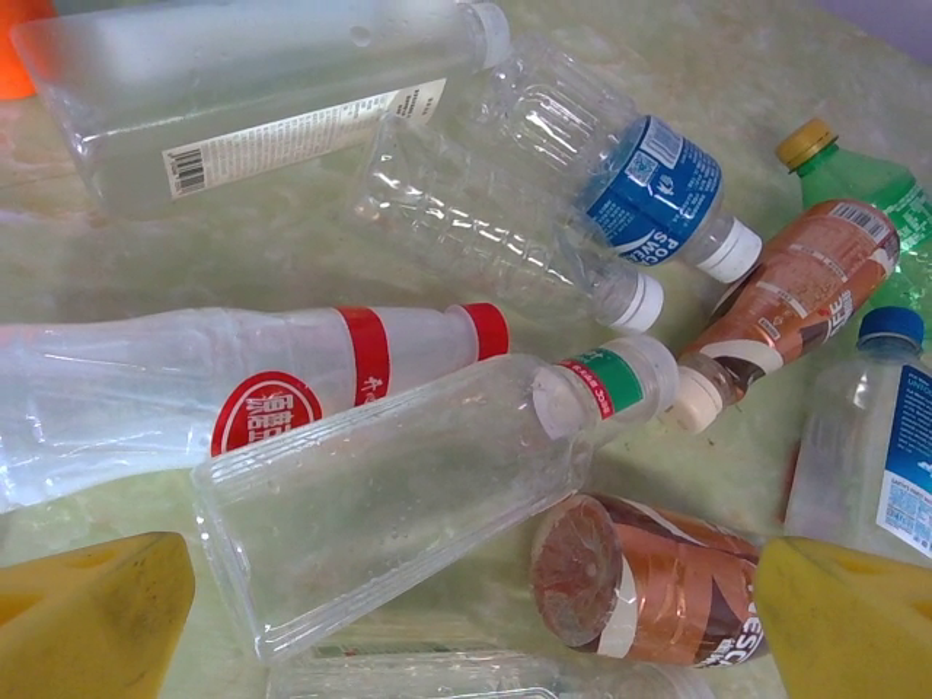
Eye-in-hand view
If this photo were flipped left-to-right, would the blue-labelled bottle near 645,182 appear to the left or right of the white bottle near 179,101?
Left
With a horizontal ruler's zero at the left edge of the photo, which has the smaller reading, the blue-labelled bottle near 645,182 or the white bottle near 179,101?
The white bottle
